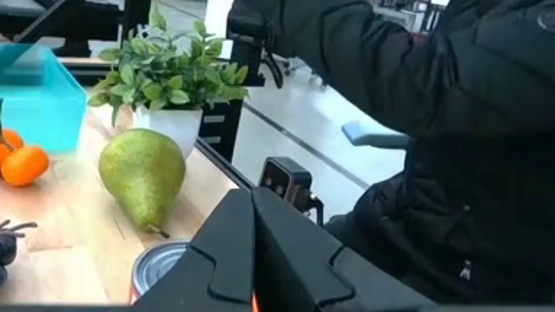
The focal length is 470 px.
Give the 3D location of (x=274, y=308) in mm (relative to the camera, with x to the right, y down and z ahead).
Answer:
(-1, 26, 82)

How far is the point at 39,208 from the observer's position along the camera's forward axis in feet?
1.297

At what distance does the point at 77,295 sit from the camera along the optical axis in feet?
1.037

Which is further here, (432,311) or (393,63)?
(393,63)

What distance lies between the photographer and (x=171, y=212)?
44.1 centimetres

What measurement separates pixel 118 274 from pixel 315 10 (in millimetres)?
289

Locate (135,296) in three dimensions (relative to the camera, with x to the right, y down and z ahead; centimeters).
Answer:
(-9.0, 8.8, 29.1)

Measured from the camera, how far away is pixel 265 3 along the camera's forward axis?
448 mm

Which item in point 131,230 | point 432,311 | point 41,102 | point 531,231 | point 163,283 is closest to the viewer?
point 432,311

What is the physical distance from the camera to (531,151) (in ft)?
1.607

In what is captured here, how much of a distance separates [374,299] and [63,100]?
48.1cm

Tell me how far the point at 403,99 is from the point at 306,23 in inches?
4.46

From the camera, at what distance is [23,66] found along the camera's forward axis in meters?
0.641

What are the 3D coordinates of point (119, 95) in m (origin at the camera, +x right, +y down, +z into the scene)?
(-0.166, -0.063, 0.471)

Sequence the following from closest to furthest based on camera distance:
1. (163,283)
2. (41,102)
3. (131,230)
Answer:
(163,283)
(131,230)
(41,102)

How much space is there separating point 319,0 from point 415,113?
13.7 centimetres

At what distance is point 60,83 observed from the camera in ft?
1.894

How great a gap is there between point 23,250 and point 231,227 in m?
0.325

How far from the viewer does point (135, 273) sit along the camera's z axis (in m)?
0.296

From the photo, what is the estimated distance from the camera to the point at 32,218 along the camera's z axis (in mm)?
380

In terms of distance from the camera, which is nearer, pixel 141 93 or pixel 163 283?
pixel 163 283

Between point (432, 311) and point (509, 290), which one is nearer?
point (432, 311)

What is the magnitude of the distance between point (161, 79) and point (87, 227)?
0.166 meters
